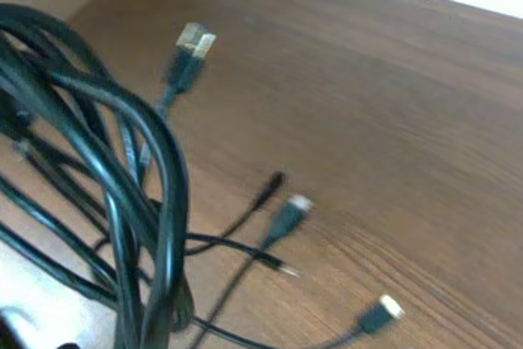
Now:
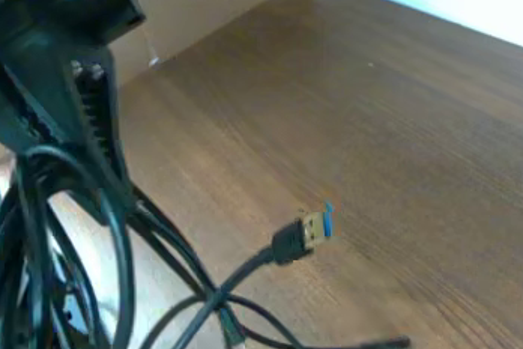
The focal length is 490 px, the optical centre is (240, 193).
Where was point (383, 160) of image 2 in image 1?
[271, 112]
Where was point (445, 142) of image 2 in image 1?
[327, 86]
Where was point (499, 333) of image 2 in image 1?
[394, 259]
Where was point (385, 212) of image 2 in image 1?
[279, 163]
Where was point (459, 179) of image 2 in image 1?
[343, 120]
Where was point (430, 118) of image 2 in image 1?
[311, 64]
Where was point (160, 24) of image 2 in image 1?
[23, 2]
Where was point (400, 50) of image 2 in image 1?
[275, 1]
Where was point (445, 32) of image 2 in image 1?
out of view
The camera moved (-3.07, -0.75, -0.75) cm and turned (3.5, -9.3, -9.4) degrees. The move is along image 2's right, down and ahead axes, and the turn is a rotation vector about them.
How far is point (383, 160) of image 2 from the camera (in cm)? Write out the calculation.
Match in image 1: (271, 112)
Lens distortion: small
Without the rotation = (271, 112) rotated by (-3.5, 9.3, 9.4) degrees = (362, 154)
Shift in x = 362 - 383 = -21 px
Pixels from centre = 362 - 240 = 122 px
Depth = (focal length · move right - pixels from centre · move ahead) / shift = (490 · (-3.07) - 122 · (-0.75)) / (-21) = (-1504.3 - (-91.5)) / (-21) = -1412.8 / (-21) = 67.3 cm
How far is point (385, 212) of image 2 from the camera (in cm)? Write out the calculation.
Match in image 1: (279, 163)
Lens distortion: small
Without the rotation = (279, 163) rotated by (-3.5, 9.3, 9.4) degrees = (362, 206)
Shift in x = 362 - 385 = -23 px
Pixels from centre = 362 - 240 = 122 px
Depth = (focal length · move right - pixels from centre · move ahead) / shift = (490 · (-3.07) - 122 · (-0.75)) / (-23) = (-1504.3 - (-91.5)) / (-23) = -1412.8 / (-23) = 61.4 cm
